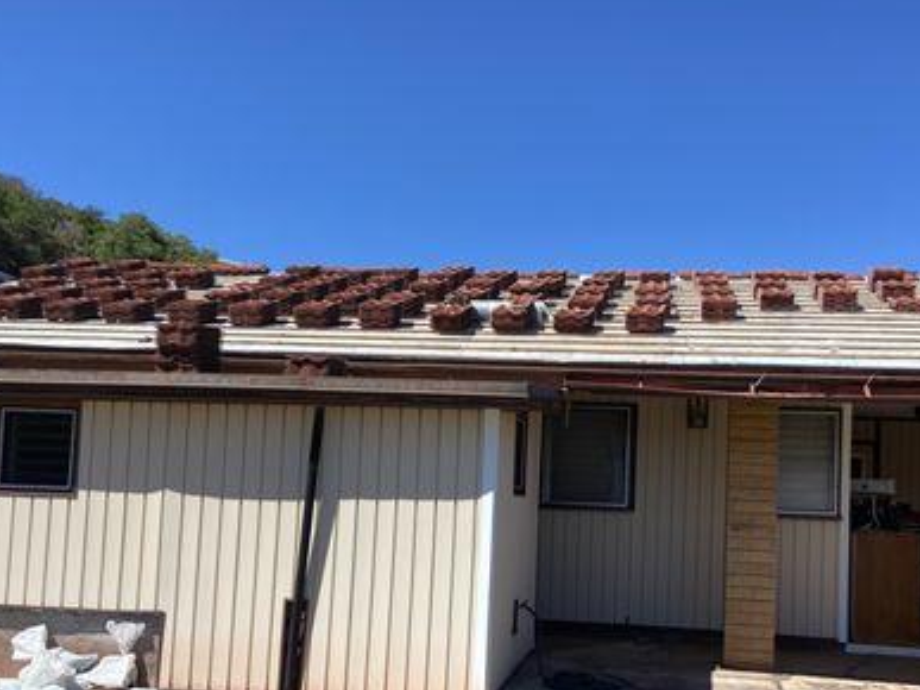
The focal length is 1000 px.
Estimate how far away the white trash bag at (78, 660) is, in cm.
708.6
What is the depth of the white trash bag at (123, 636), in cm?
711.3
